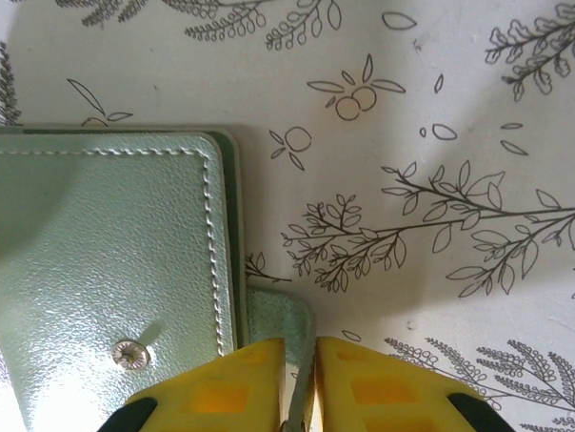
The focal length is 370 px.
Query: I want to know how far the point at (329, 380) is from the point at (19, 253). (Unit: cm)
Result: Somewhere around 7.9 centimetres.
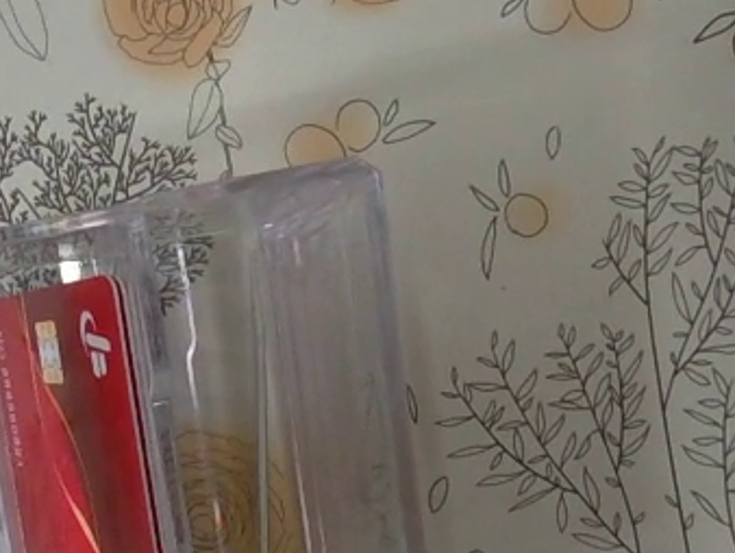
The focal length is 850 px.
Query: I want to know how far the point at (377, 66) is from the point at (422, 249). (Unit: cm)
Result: Somewhere around 3.6 centimetres.
